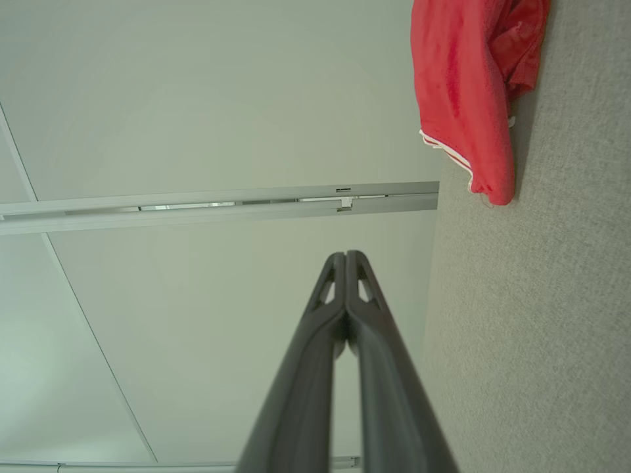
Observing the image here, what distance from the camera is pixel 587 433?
0.156 m

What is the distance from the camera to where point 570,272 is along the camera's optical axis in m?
0.156

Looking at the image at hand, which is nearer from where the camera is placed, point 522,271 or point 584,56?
point 584,56

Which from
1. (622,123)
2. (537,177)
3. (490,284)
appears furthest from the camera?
(490,284)

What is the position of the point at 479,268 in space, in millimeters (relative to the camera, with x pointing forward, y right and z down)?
(252, 131, 25)

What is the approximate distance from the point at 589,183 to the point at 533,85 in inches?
2.47

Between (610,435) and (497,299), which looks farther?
(497,299)

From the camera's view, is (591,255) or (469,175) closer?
(591,255)

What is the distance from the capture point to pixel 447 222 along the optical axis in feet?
1.015

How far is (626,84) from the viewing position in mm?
113

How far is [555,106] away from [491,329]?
6.56 inches

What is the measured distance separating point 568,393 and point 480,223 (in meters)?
0.122

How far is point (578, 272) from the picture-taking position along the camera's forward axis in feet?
0.497

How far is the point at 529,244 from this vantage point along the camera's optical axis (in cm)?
18.6

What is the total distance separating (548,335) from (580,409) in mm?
40

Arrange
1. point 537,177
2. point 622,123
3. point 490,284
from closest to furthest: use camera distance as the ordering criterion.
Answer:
point 622,123 → point 537,177 → point 490,284

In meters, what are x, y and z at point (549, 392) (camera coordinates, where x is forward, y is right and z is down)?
(0.182, 0.139, 0.093)

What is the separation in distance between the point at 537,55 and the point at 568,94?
0.101ft

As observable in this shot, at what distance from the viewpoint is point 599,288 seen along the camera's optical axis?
140 mm

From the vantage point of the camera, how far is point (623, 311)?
0.129 m

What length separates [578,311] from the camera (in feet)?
0.504

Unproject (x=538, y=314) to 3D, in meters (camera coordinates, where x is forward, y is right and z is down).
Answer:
(0.185, 0.134, 0.047)

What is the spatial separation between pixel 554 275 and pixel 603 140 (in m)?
0.075
